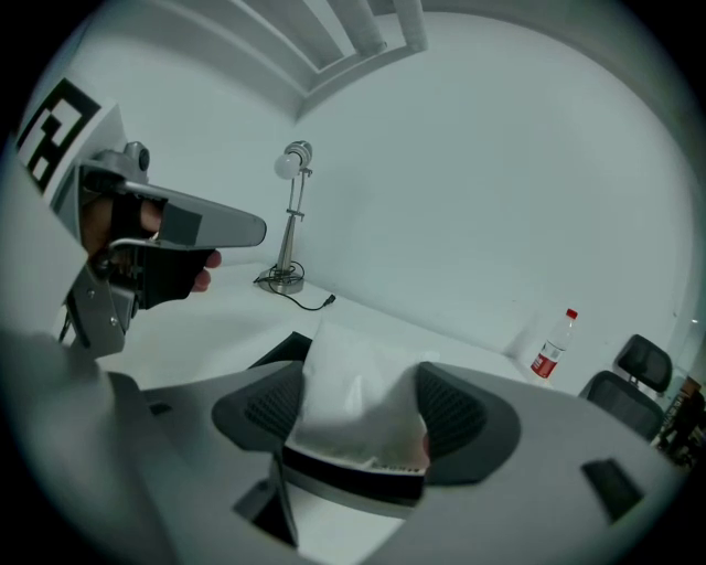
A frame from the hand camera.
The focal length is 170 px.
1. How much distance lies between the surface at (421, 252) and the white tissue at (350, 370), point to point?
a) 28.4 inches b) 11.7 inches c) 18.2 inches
c
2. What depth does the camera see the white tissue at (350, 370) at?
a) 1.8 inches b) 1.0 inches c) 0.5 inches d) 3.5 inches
d
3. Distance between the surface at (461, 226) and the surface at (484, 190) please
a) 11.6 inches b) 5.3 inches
b
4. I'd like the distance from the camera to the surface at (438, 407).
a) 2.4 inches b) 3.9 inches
a
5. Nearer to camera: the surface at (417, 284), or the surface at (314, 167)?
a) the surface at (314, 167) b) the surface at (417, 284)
b
